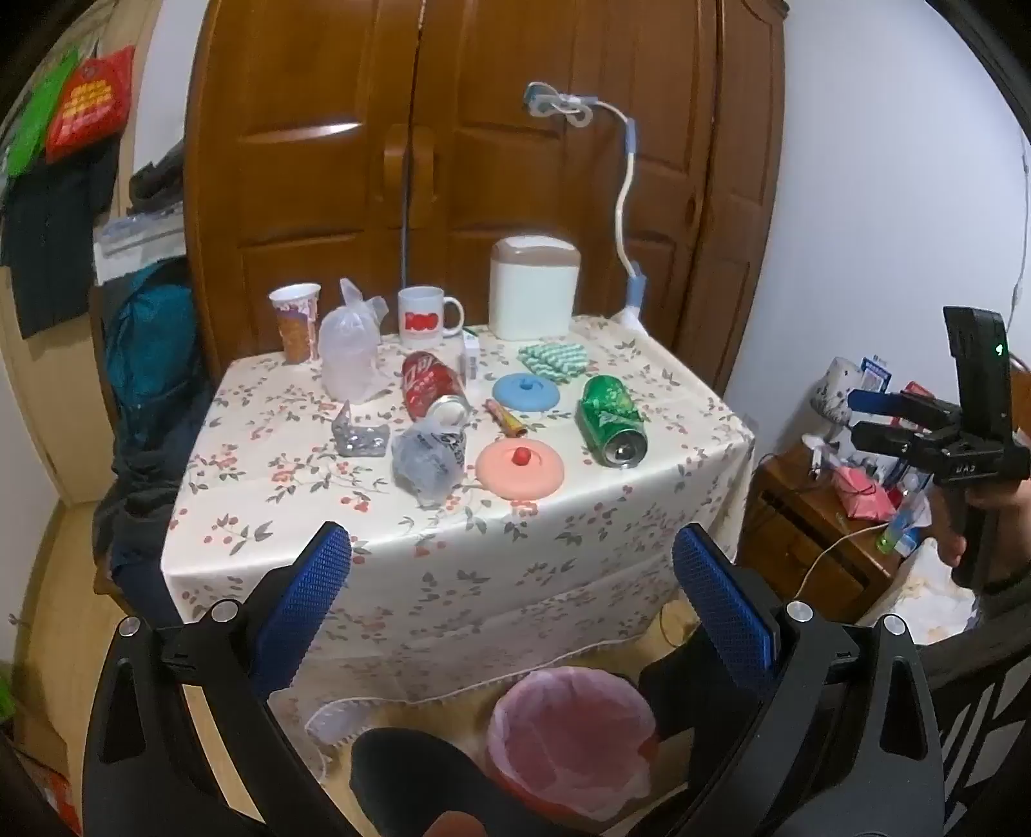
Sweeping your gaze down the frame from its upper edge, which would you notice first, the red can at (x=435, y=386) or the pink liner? the red can
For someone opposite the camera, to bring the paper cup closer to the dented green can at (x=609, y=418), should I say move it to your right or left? left
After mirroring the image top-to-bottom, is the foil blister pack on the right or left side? left
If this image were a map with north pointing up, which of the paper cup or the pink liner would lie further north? the paper cup
